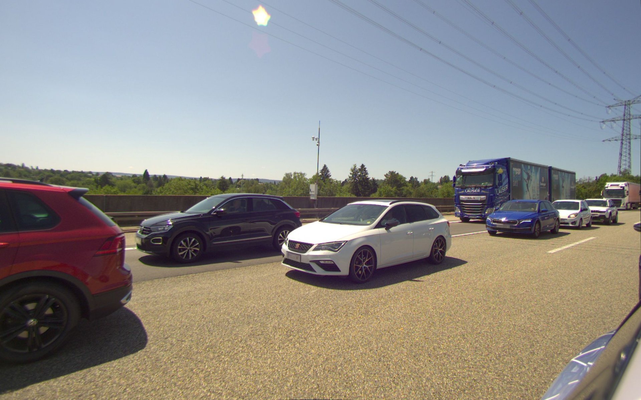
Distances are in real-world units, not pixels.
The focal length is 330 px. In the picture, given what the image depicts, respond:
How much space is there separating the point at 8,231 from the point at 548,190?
29.8 meters

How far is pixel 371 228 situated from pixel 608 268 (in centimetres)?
536

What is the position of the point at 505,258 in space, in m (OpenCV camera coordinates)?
(4.65, 1.47, 8.11)

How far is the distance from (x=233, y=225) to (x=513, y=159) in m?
19.2

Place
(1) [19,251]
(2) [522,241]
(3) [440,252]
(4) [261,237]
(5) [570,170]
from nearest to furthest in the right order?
1. (1) [19,251]
2. (3) [440,252]
3. (4) [261,237]
4. (2) [522,241]
5. (5) [570,170]

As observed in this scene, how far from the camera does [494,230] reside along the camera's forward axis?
44.8 feet

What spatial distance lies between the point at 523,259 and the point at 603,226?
13.8 m

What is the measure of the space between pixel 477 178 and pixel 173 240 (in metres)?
20.0

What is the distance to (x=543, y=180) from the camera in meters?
24.1

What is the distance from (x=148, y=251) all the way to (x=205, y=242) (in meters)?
1.18

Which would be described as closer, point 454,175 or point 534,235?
point 534,235

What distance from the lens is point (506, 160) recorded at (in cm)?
2005

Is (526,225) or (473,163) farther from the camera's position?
(473,163)

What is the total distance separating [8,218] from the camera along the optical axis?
9.56 feet

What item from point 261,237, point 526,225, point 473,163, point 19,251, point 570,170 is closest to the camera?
point 19,251

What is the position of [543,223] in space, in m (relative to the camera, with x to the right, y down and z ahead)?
(8.87, 1.01, 12.93)

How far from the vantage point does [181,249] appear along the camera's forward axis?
7.31 meters

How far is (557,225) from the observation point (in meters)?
14.3

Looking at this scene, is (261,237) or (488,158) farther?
(488,158)

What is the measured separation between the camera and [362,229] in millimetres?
5938

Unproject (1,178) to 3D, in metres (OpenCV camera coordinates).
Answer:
(-2.90, -0.16, 3.06)

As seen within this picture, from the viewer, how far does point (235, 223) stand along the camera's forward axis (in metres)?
7.98

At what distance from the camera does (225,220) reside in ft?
25.8
